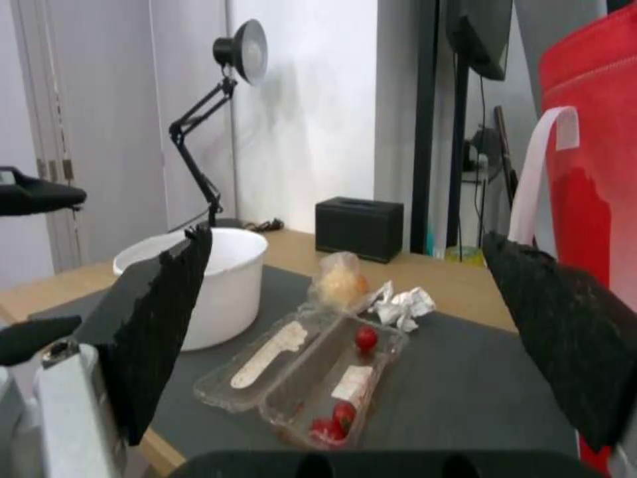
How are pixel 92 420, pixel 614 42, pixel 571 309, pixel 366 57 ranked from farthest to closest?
pixel 366 57, pixel 614 42, pixel 571 309, pixel 92 420

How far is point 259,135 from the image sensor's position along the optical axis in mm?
1103

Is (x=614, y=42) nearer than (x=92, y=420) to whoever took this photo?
No

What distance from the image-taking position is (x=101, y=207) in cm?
111.0

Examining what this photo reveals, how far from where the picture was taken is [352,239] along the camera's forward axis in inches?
32.19

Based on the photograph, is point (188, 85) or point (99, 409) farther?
point (188, 85)

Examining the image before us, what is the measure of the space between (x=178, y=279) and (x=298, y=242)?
86.0 centimetres

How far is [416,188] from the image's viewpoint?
0.96 metres

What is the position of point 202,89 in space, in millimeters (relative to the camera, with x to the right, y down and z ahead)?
(-429, -406, 1173)

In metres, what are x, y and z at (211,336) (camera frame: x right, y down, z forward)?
(-0.160, 0.108, 0.474)

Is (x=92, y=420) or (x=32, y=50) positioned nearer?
(x=92, y=420)

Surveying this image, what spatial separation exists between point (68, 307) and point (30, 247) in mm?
523

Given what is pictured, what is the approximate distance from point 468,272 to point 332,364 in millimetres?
453

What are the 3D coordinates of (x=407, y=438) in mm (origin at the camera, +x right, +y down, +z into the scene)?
(97, 166, 355)

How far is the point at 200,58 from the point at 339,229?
2.429 feet

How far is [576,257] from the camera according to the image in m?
0.22

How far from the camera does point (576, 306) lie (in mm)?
80

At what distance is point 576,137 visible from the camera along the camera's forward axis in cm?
21.9

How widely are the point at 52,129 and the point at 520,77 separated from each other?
2.92 metres

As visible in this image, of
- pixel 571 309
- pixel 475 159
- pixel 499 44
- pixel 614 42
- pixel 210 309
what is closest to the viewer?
pixel 571 309

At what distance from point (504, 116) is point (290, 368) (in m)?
2.83

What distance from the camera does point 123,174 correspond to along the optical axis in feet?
3.88

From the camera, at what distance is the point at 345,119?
91.4cm
